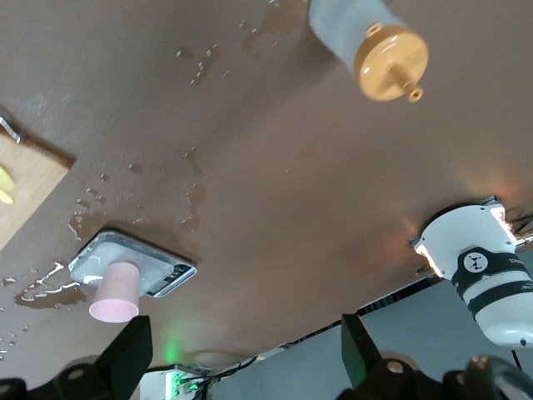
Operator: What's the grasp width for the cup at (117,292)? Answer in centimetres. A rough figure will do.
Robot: Around 6 centimetres across.
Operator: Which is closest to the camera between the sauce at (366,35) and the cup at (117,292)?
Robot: The sauce is nearer.
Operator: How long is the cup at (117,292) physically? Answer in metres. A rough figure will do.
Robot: 0.10 metres, roughly.
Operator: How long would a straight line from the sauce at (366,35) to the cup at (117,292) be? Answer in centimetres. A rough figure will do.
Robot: I'd say 50 centimetres.
